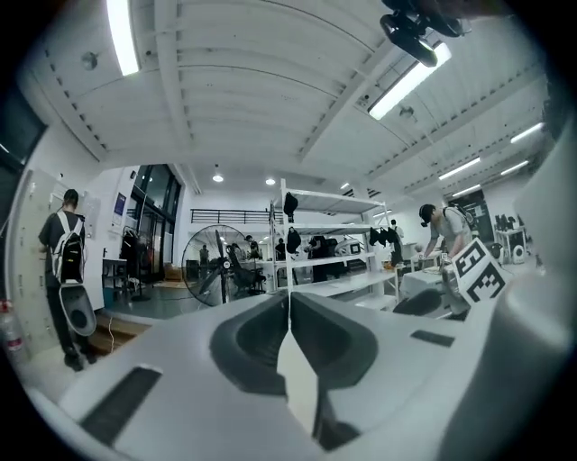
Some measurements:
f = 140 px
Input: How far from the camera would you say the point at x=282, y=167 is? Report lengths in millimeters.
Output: 2320
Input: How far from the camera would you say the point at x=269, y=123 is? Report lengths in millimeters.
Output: 1639
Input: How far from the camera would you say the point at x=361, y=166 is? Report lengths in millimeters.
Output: 2742
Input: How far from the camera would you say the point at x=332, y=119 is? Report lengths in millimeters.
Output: 1454
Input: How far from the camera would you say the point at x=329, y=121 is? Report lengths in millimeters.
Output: 1500
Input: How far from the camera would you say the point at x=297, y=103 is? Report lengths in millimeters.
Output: 1359
